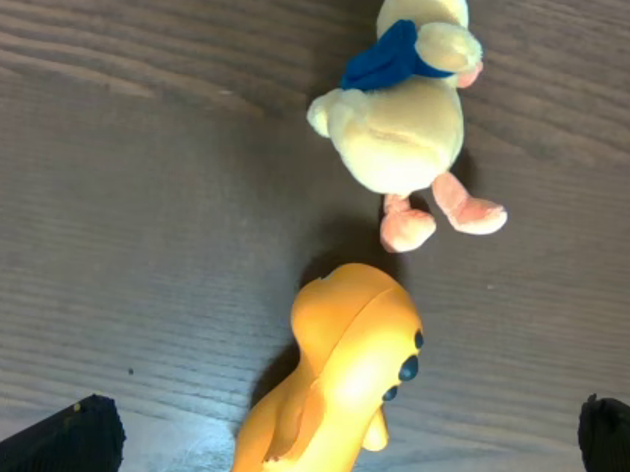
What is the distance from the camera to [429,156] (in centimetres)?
23.7

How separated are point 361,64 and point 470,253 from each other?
128 millimetres

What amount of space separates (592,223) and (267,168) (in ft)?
0.671

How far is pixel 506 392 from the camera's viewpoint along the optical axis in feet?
0.955

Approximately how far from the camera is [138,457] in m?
0.279

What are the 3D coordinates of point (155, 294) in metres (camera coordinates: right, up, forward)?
(-0.090, -0.033, 0.283)

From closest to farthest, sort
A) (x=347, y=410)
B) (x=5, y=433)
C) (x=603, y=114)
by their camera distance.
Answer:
(x=347, y=410)
(x=5, y=433)
(x=603, y=114)

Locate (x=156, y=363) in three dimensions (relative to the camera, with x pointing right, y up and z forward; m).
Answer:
(-0.089, -0.073, 0.281)

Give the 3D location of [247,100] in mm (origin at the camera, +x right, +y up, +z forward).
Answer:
(-38, 78, 290)

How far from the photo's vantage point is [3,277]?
0.279 m

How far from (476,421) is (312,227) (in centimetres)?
15.4

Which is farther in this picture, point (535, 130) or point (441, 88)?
point (535, 130)

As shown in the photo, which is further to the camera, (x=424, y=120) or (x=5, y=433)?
(x=5, y=433)

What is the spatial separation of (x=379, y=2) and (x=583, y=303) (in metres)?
0.224

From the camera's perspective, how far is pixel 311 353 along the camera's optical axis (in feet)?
0.766

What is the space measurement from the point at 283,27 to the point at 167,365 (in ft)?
0.676

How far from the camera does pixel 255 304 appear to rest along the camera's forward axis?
0.936 feet

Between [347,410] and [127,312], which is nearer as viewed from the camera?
[347,410]

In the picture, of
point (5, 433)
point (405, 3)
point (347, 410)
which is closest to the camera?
point (347, 410)

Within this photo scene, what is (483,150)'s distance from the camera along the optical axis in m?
0.296

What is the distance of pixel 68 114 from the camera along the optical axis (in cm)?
28.4

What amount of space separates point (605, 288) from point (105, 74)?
32.5 centimetres

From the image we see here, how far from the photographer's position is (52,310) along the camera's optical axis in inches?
11.01
